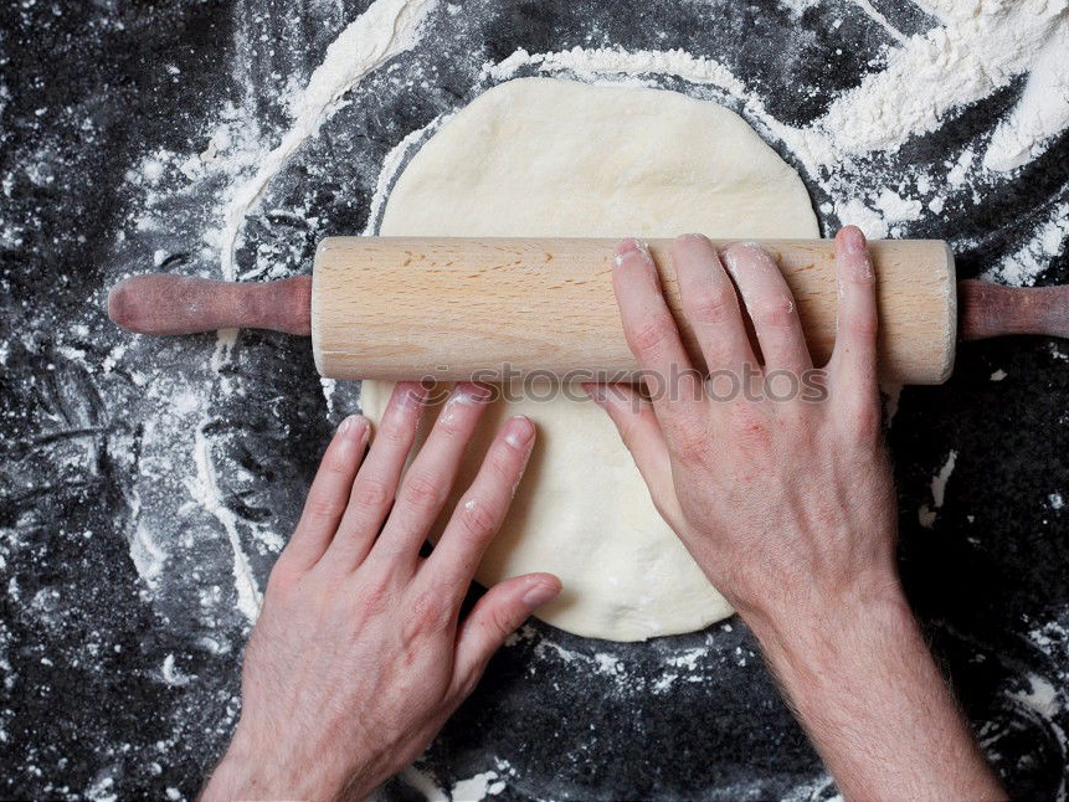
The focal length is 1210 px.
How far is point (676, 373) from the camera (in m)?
0.469
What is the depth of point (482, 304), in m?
0.466
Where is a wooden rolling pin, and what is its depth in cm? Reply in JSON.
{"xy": [579, 304], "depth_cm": 47.1}
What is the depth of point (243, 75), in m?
0.546
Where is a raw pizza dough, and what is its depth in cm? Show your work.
Location: (594, 193)
Edges: (589, 88), (599, 635)
Size in pixels = sqrt((599 - 589)**2 + (635 - 88)**2) = 547 px
True size ~ 23.8 cm
Distance = focal length * true size / size in pixels = 1210 * 23.8 / 547 = 52.6 cm
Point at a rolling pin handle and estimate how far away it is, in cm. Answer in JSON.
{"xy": [1063, 312], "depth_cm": 49.1}
